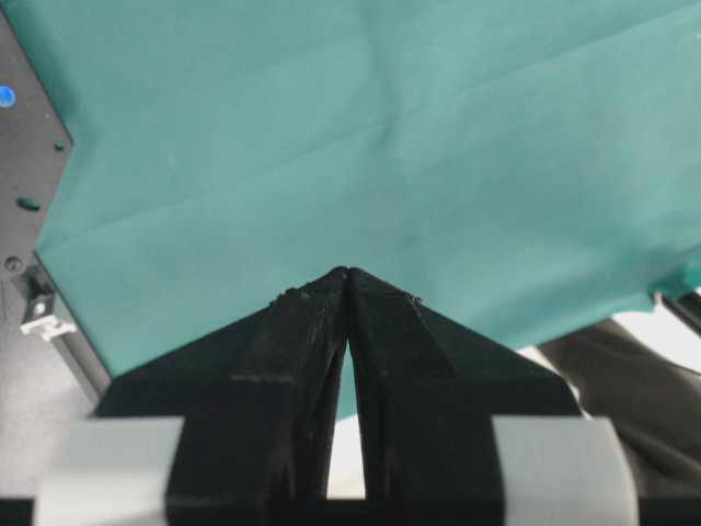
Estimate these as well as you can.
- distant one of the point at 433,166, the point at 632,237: The point at 632,237.
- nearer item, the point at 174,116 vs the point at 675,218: The point at 174,116.
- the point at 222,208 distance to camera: 45.7 cm.
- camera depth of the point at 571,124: 49.6 cm.
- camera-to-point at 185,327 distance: 49.7 cm.
